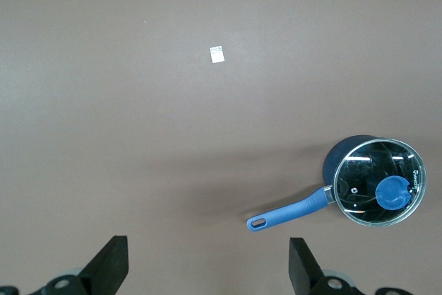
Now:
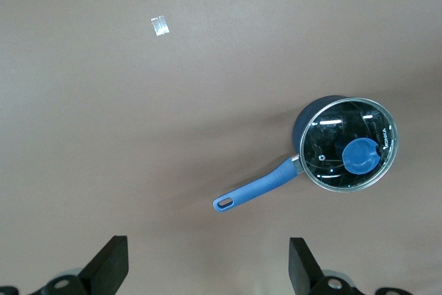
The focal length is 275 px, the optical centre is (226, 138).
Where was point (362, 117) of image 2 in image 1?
[391, 158]
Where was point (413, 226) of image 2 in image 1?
[432, 272]
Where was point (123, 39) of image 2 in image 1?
[182, 62]
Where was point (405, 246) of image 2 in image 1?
[423, 292]
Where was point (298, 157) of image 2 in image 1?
[330, 188]
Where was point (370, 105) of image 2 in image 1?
[402, 147]
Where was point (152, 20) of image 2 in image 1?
[211, 49]
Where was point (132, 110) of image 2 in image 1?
[178, 125]
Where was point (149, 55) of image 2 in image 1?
[202, 79]
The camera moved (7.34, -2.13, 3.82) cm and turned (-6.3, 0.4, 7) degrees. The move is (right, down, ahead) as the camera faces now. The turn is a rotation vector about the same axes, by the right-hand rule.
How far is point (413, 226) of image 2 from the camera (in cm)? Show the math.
Same point in image 1: (432, 272)
Lens distortion: small
With the camera's turn undone = (432, 272) rotated by (6.3, -0.4, -7) degrees = (433, 212)
Shift in x = 433 - 413 = 20 px
Pixels from centre = 433 - 226 = 207 px
Depth = (focal length * move right - pixels from centre * move ahead) / shift = (275 * 7.34 - 207 * 3.82) / 20 = (2018.5 - 790.74) / 20 = 1227.76 / 20 = 61.4 cm
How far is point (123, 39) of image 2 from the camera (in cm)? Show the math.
Same point in image 1: (182, 62)
Lens distortion: small
With the camera's turn undone = (182, 62) rotated by (6.3, -0.4, -7) degrees = (167, 35)
Shift in x = 167 - 123 = 44 px
Pixels from centre = 167 - 226 = -59 px
Depth = (focal length * move right - pixels from centre * move ahead) / shift = (275 * 7.34 - (-59) * 3.82) / 44 = (2018.5 - (-225.38)) / 44 = 2243.88 / 44 = 51.0 cm
